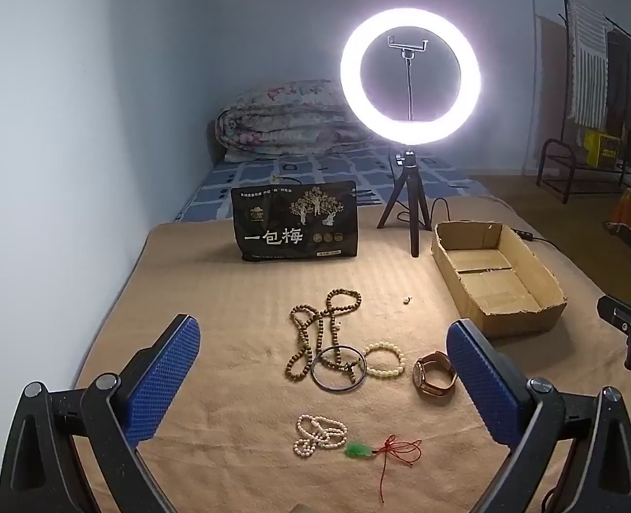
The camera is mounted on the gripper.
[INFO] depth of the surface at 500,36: 131.0 centimetres.
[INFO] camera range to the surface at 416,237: 58.1 centimetres.
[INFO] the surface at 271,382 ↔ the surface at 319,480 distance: 14.4 centimetres.
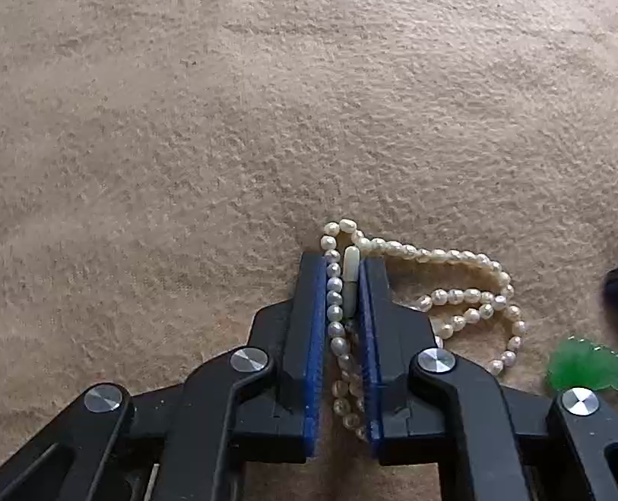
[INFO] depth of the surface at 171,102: 13.4 centimetres.
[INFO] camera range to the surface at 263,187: 12.8 centimetres.
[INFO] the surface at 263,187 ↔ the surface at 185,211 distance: 2.3 centimetres.
